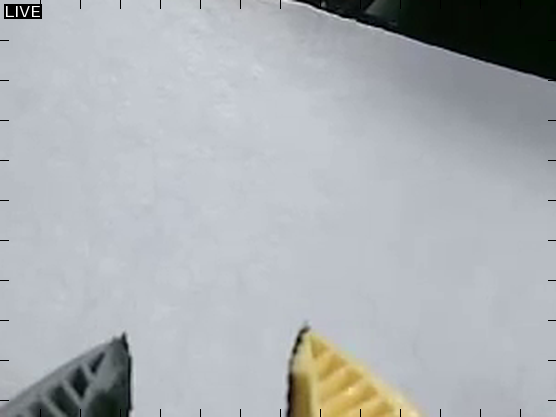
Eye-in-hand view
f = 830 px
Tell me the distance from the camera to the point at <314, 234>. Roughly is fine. The range from the camera to the point at <314, 234> is 0.35 metres.
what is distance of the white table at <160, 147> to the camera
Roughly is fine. As far as I can tell, the white table at <160, 147> is 0.37 metres from the camera.
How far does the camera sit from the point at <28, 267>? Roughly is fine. From the lens, the point at <28, 267> is about 0.30 metres away.
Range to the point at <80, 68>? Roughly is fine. The point at <80, 68> has a depth from the camera of 0.40 metres.
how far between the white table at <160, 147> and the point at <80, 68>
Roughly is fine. In the real scene, the white table at <160, 147> and the point at <80, 68> are separated by 0.07 metres, point to point.
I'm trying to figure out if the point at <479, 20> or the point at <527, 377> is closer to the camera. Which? Checking the point at <479, 20> against the point at <527, 377>, the one with less depth is the point at <527, 377>.
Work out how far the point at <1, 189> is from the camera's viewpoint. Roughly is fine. Relative to the camera, the point at <1, 189> sits at a depth of 0.33 metres.
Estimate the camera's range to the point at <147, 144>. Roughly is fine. The point at <147, 144> appears at a camera distance of 0.37 metres.
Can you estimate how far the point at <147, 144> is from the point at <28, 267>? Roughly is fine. The vector from the point at <28, 267> to the point at <147, 144> has a length of 0.09 metres.
